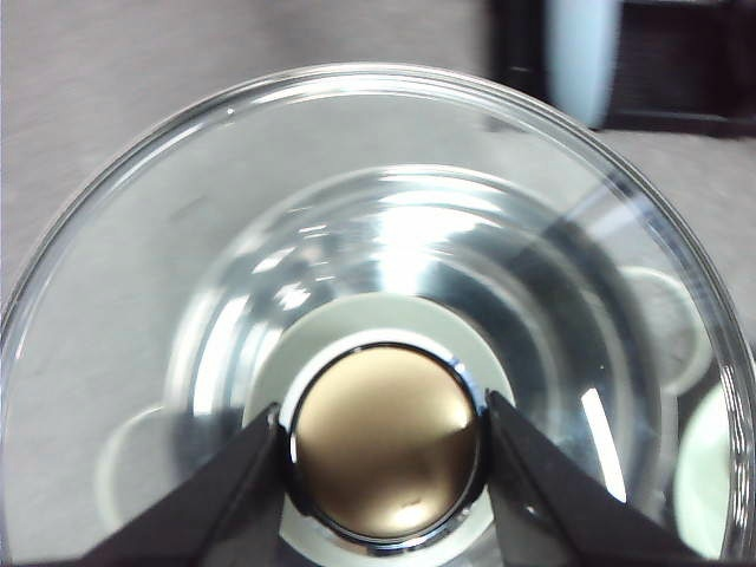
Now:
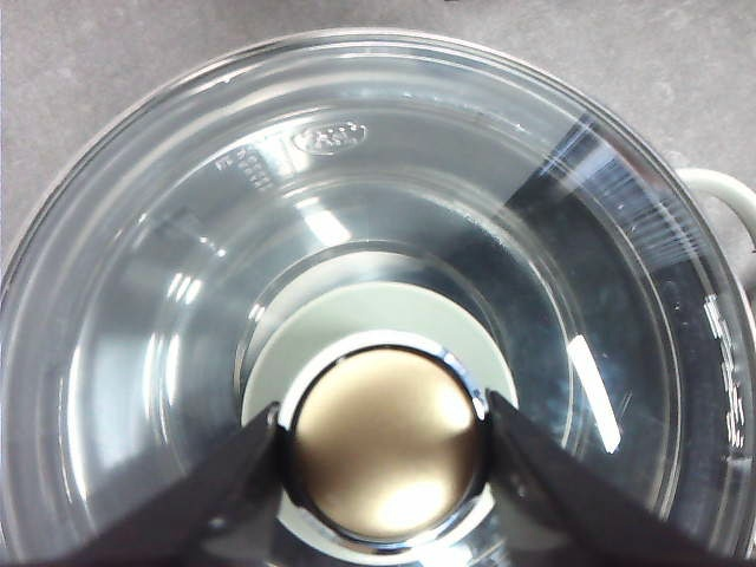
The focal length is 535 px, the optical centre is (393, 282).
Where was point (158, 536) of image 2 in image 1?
on the gripper
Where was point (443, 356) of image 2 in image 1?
moved
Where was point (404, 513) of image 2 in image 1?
moved
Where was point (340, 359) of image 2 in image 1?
moved
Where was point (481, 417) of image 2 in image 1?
moved
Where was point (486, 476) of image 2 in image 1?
on the gripper
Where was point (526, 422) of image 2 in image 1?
on the gripper
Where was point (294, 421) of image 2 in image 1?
moved
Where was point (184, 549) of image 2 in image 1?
on the gripper
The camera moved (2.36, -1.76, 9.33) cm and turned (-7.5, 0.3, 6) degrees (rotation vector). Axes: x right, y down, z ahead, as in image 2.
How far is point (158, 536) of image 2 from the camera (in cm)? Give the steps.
Same point in image 1: it moves with the camera, so can't triangulate
Estimated depth ~ 7.6 cm
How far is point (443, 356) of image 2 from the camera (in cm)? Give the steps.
Same point in image 1: it moved, so can't triangulate
Estimated depth ~ 11.4 cm
